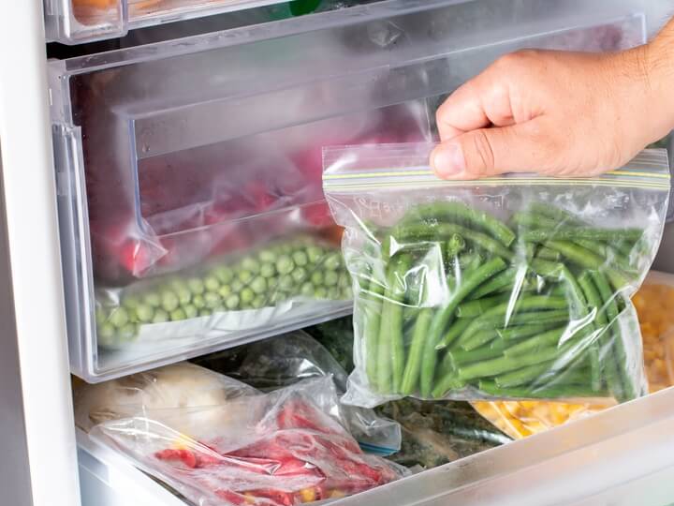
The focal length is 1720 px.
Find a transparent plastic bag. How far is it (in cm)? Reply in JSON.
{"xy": [492, 276], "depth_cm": 91.5}
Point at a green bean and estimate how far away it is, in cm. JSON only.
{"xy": [392, 328], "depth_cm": 90.8}
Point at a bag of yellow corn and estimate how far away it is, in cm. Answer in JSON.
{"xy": [669, 348], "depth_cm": 102.2}
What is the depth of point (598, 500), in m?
0.86
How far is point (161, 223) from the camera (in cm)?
89.0
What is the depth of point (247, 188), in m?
0.92
